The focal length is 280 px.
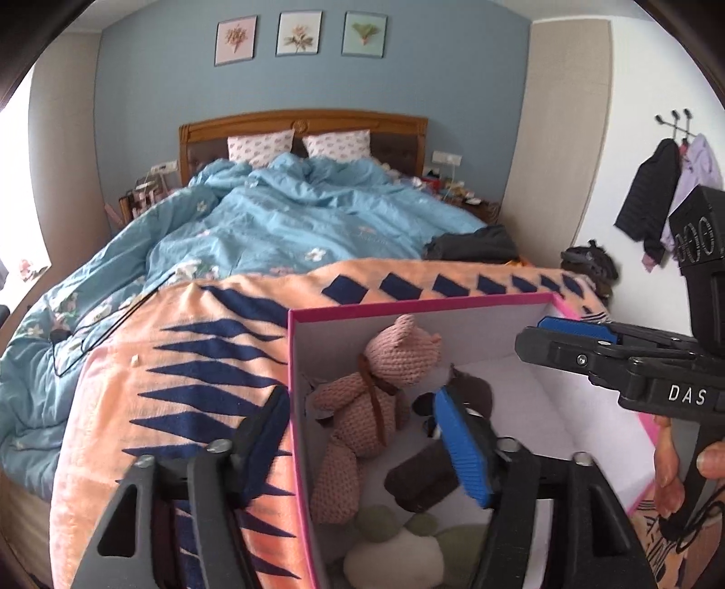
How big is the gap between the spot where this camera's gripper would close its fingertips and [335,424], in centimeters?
9.6

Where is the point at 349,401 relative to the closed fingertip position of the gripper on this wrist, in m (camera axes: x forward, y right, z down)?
(0.081, -0.012, 0.029)

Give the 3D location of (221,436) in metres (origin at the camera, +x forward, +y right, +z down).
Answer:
(0.228, -0.139, 0.113)

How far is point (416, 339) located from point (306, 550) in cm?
16.3

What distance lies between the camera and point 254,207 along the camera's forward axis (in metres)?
0.903

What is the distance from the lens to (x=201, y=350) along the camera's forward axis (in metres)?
0.309

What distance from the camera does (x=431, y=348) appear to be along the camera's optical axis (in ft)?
0.702

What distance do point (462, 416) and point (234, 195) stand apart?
1.194 meters

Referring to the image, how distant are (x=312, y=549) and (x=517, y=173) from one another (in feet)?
8.353

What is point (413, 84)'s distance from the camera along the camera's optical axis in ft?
4.712

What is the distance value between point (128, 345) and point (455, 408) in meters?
0.430

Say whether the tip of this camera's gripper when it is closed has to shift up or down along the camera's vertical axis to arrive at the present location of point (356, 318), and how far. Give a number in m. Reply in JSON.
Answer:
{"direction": "up", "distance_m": 0.036}

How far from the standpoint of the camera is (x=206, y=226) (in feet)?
2.777

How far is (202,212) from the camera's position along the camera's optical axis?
38.18 inches

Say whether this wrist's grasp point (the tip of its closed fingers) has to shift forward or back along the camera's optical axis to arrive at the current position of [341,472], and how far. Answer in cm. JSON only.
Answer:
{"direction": "forward", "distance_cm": 4.4}

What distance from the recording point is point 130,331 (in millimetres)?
319

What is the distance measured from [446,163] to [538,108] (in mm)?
955

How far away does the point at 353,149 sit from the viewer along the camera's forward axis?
4.968ft

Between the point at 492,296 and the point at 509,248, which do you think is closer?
the point at 492,296

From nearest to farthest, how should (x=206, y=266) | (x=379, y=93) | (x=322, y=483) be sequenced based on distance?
(x=322, y=483)
(x=206, y=266)
(x=379, y=93)

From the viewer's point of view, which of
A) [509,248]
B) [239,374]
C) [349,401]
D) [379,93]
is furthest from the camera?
[379,93]

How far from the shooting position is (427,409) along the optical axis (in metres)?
0.247

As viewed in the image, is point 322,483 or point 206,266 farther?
point 206,266

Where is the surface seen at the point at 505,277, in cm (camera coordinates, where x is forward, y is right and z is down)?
(47.1, 26.2, -7.8)

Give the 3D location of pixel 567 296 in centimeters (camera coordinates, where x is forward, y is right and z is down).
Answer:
(45.9, 41.1, -4.7)

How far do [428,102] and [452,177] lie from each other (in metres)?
0.653

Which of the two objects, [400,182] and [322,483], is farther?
[400,182]
